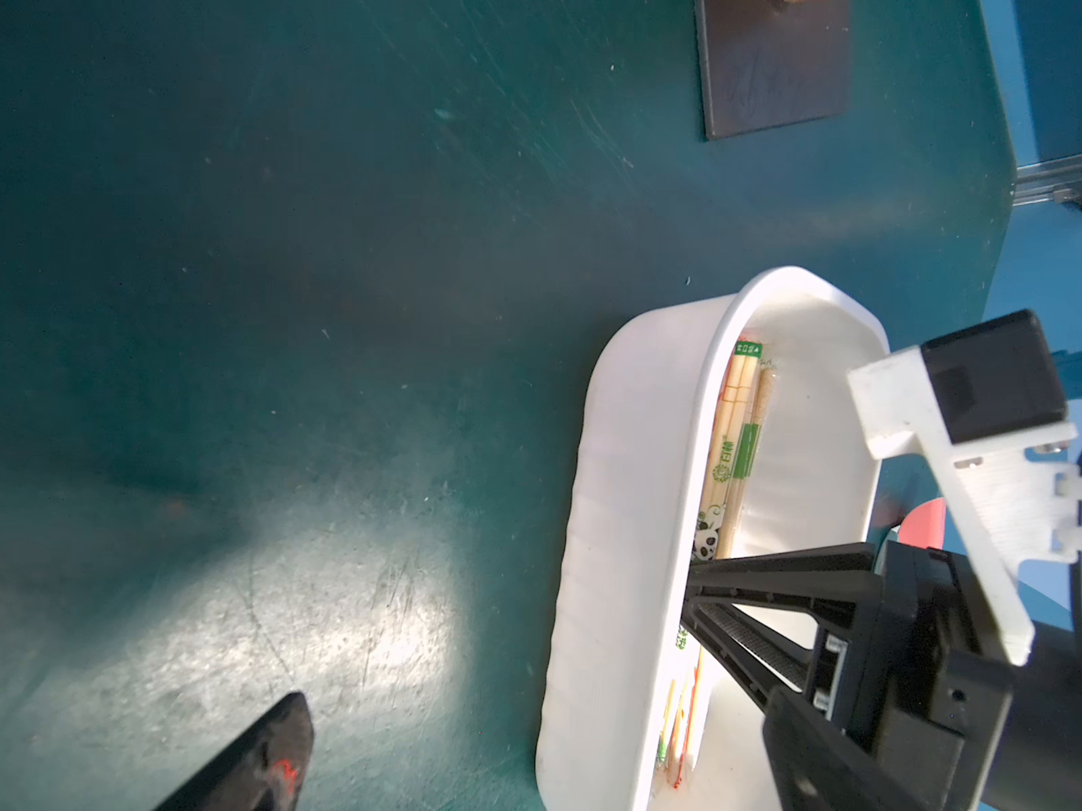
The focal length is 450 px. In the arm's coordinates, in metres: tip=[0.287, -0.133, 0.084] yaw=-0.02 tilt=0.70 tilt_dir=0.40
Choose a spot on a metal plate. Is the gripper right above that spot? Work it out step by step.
Metal plate: pixel (774, 46)
Going straight down, the gripper lands at: (411, 553)
Offset right in the image ≈ 0.188 m
Offset up in the image ≈ 0.191 m
Image right, in the arm's axes = (cos(yaw), sin(yaw)) = (cos(-0.02), sin(-0.02)) = (1.000, -0.020)
Image up, in the arm's axes = (-sin(yaw), cos(yaw)) = (0.020, 1.000)
Move = offset right × image right + offset up × image up = 0.188 × (1.000, -0.020) + 0.191 × (0.020, 1.000) = (0.192, 0.187) m
Goal = tip + move = (0.287, -0.133) + (0.192, 0.187) = (0.479, 0.054) m
Distance to move = √(0.192² + 0.187²) = 0.268 m
Lined up (within 0.02 m)? 0.268 ≥ 0.02, so no
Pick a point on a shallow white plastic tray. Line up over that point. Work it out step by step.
Shallow white plastic tray: pixel (657, 376)
Going straight down, the gripper lands at: (411, 553)
Offset right in the image ≈ 0.067 m
Offset up in the image ≈ 0.053 m
Image right, in the arm's axes = (cos(yaw), sin(yaw)) = (cos(-0.02), sin(-0.02)) = (1.000, -0.020)
Image up, in the arm's axes = (-sin(yaw), cos(yaw)) = (0.020, 1.000)
Move = offset right × image right + offset up × image up = 0.067 × (1.000, -0.020) + 0.053 × (0.020, 1.000) = (0.068, 0.052) m
Goal = tip + move = (0.287, -0.133) + (0.068, 0.052) = (0.355, -0.081) m
Distance to move = √(0.068² + 0.052²) = 0.086 m
Lined up already (within 0.02 m)? 0.086 ≥ 0.02, so no
